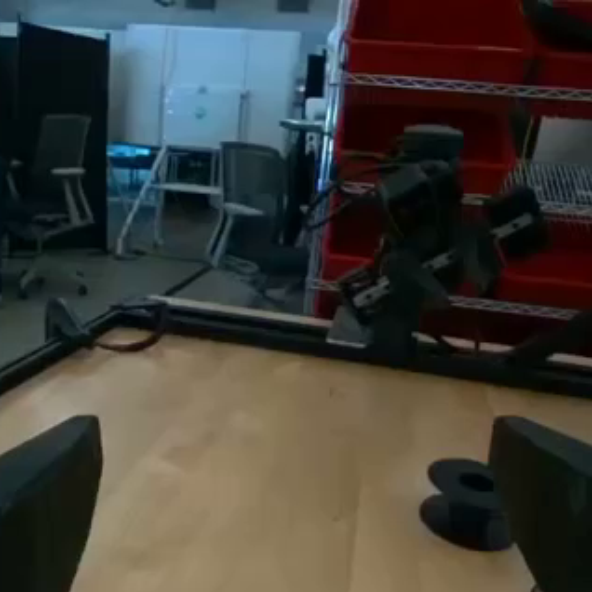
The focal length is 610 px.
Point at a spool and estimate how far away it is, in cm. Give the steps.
Location: (460, 512)
Opposite edges: (465, 460), (465, 546)
Size in the image = 546 − 460 = 86 px
True size ≈ 6.2 cm
Distance = focal length × true size / size in the image = 610 × 6.2 / 86 = 44.0 cm
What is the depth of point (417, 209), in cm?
54.8
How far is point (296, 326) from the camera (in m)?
0.833
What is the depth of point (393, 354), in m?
0.753
